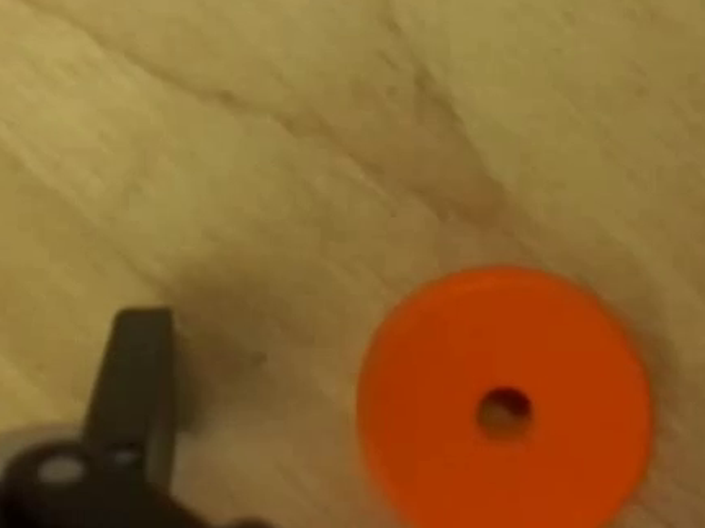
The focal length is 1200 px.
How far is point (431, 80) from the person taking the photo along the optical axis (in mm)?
155

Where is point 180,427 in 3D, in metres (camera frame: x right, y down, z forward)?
(-0.023, 0.022, 0.162)

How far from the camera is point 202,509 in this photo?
16.3 cm

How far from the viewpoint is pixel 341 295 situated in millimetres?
159

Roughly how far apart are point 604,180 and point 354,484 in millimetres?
52

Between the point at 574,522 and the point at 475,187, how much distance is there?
44 mm

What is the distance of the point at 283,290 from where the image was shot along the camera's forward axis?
15.9 centimetres

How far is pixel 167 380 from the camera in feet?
0.468

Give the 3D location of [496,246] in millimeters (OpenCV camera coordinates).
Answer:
(18, -2, 158)

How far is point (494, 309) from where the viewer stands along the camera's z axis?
5.97 inches

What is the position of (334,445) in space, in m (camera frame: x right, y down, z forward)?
(-0.003, 0.024, 0.162)

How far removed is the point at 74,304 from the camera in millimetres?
160

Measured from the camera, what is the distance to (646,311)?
0.522 feet

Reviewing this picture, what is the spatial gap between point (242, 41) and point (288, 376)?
4.5 centimetres

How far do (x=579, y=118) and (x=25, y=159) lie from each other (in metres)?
0.073

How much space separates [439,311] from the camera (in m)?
0.152
